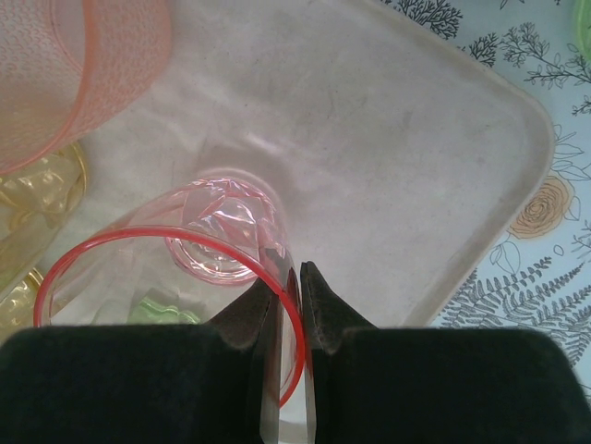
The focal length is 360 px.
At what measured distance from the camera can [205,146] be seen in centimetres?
18.2

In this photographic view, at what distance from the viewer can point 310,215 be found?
7.83 inches

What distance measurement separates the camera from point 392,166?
189 mm

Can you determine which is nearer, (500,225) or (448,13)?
(448,13)

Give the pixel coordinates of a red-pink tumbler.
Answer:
(216, 245)

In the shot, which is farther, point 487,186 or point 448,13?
point 487,186

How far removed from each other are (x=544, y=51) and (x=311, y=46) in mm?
110

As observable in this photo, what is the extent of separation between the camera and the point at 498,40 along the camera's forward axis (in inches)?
6.60

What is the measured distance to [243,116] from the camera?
176 mm

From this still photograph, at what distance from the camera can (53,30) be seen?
158 mm

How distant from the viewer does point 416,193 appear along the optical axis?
0.641 feet

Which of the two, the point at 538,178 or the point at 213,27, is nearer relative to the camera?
the point at 213,27

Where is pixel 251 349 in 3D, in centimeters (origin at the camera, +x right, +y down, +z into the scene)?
(-0.9, 2.4, 6.8)

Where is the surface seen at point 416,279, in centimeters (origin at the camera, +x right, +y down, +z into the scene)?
(7.1, 3.6, 21.8)

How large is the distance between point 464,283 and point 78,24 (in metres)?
0.246

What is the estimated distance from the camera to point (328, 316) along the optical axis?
8.8 centimetres

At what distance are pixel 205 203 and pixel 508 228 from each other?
0.172 meters
